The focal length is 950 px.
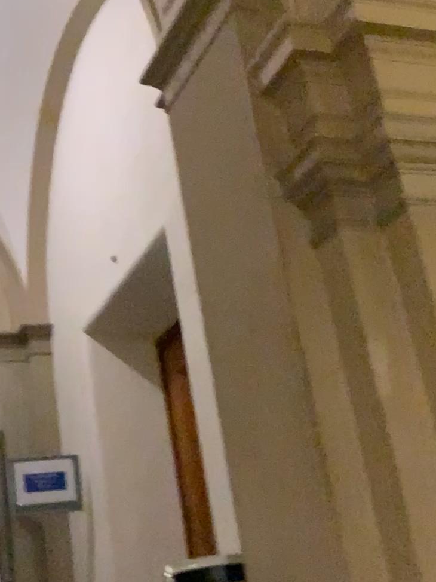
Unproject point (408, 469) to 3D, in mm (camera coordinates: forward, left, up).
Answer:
(3237, -639, -602)

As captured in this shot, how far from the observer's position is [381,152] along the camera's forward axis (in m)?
3.55

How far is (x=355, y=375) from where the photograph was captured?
135 inches

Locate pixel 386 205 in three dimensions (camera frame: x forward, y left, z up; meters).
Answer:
(3.54, -0.61, 0.31)

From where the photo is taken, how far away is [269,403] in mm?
3666

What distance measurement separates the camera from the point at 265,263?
3.74 metres

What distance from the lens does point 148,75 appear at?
4.66m

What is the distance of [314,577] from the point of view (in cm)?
335

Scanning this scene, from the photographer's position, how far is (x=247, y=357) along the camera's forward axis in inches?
151

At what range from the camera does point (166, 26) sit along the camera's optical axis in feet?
14.8

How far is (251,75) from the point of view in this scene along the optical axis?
12.9 ft
